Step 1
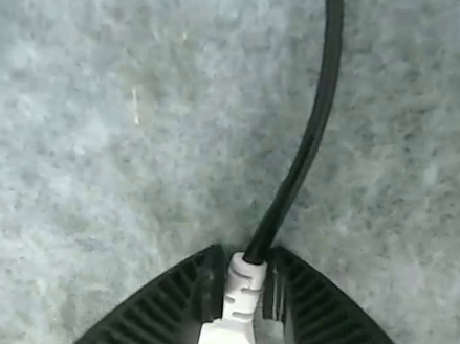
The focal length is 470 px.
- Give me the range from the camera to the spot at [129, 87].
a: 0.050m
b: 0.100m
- b
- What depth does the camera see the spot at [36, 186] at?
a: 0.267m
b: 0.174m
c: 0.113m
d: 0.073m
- c
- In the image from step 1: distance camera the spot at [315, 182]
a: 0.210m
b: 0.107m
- b
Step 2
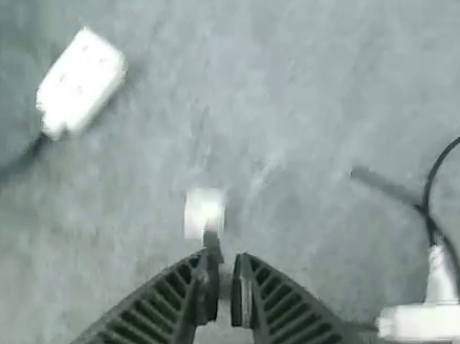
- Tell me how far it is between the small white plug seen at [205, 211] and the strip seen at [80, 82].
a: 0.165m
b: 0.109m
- b
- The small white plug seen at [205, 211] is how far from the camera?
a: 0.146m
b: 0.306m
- b
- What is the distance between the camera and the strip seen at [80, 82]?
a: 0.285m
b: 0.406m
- a
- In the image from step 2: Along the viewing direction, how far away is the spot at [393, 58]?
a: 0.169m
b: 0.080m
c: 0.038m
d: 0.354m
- d
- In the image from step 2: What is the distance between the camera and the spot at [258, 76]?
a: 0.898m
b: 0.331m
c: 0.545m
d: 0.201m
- b
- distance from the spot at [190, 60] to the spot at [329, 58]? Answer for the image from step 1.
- 0.028m
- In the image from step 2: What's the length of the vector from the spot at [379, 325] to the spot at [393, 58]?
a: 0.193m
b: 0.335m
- a
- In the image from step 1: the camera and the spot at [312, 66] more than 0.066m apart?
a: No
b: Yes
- b
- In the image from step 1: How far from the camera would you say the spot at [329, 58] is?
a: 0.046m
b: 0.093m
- b
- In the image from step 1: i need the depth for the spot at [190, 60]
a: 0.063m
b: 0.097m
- b
